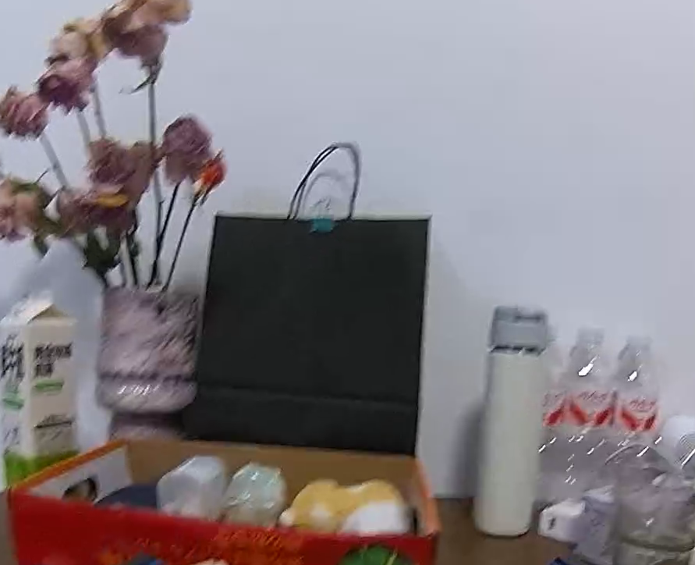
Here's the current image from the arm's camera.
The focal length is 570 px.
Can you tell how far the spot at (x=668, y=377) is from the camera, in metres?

approx. 0.665 metres

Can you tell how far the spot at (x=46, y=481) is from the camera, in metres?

approx. 0.422 metres

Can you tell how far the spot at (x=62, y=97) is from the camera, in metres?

approx. 0.532 metres

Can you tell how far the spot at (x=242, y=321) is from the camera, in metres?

approx. 0.634 metres

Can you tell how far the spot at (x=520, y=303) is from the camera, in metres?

approx. 0.699 metres

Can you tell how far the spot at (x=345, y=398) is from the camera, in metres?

approx. 0.607 metres

